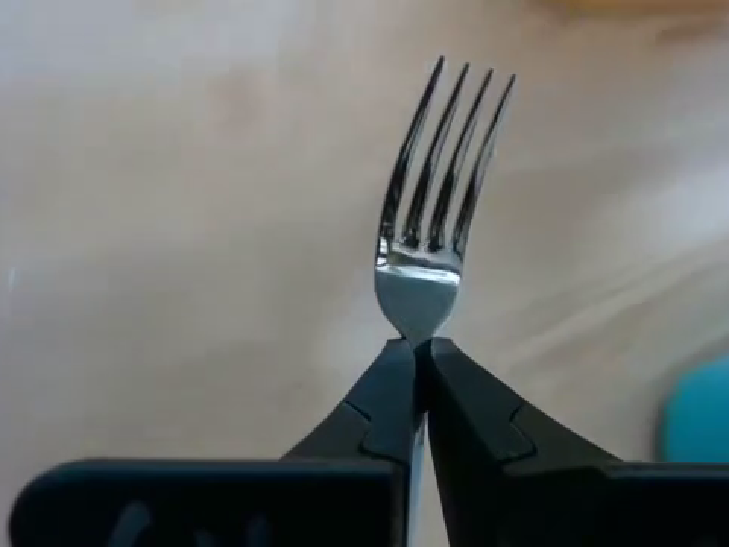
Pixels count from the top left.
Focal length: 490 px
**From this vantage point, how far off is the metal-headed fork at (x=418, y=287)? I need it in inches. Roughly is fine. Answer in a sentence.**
The estimated depth of the metal-headed fork at (x=418, y=287) from the camera is 4 inches.

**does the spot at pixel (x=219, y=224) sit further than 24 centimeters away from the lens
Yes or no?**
no

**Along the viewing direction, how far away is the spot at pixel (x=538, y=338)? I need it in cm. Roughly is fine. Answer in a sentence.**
From the viewpoint of this photo, the spot at pixel (x=538, y=338) is 17 centimeters away.

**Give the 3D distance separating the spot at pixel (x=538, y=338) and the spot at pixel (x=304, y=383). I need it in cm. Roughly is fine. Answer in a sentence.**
Measured in 3D, the distance from the spot at pixel (x=538, y=338) to the spot at pixel (x=304, y=383) is 8 centimeters.

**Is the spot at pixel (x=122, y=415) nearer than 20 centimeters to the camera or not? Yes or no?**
yes

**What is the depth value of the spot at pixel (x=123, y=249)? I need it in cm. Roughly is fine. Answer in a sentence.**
The distance from the camera to the spot at pixel (x=123, y=249) is 12 centimeters.

